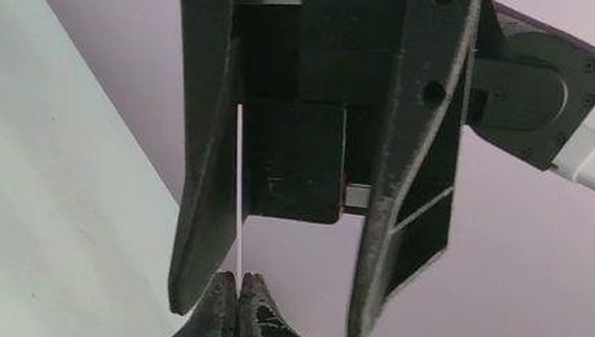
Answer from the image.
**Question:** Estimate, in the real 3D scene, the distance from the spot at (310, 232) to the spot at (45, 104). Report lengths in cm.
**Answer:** approximately 35.2 cm

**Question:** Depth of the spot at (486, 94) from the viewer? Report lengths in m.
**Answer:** approximately 0.290 m

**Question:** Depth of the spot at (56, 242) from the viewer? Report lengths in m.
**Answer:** approximately 0.430 m

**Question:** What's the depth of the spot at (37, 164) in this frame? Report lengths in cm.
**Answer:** approximately 46.3 cm

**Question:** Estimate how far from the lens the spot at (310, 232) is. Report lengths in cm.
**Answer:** approximately 74.5 cm

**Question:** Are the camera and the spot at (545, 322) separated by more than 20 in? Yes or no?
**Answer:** yes

